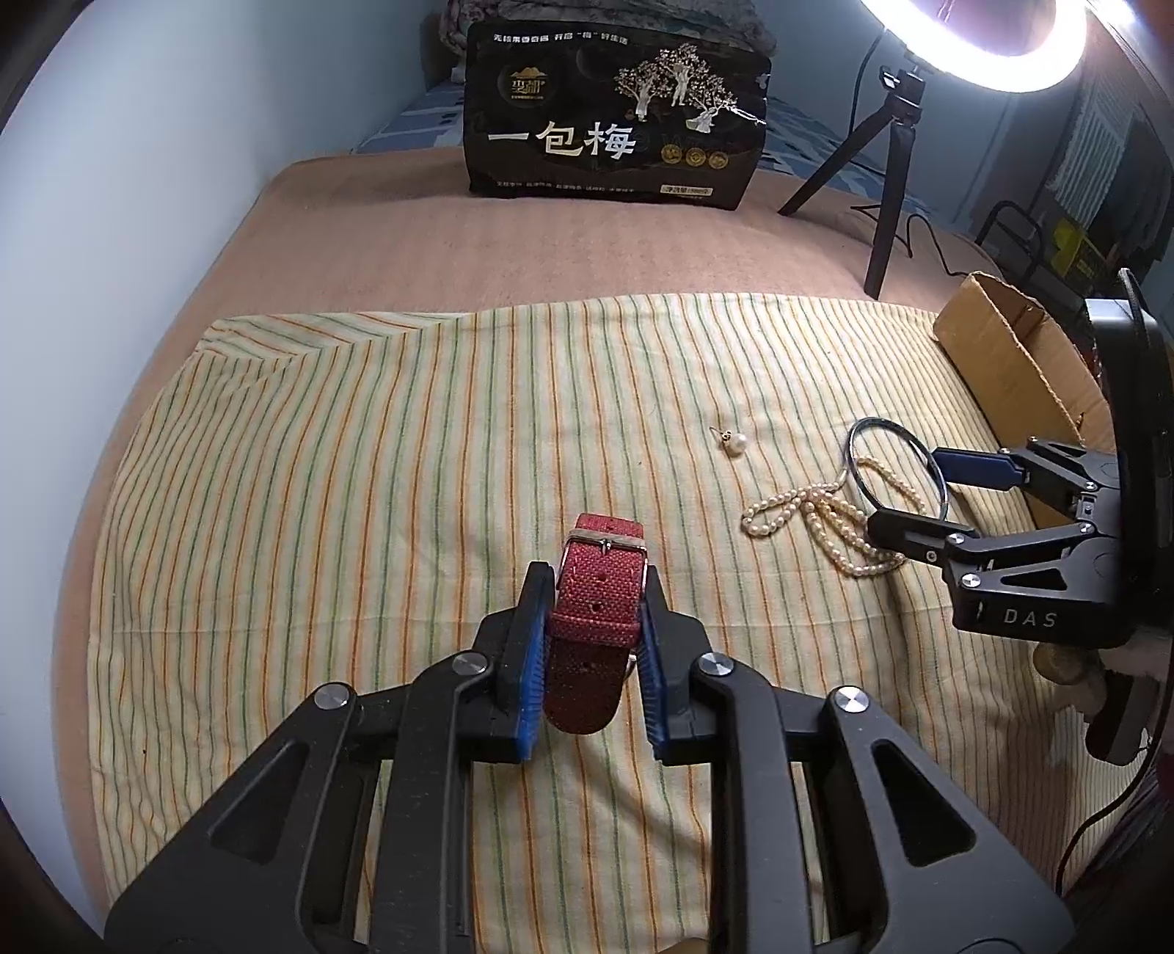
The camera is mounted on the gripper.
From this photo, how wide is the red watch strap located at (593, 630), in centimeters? Approx. 1.9 cm
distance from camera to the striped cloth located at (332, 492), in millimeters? Approx. 156 mm
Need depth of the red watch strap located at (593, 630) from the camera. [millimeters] Approx. 92 mm
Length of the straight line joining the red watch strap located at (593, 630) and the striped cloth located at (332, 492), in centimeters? Approx. 12.2 cm
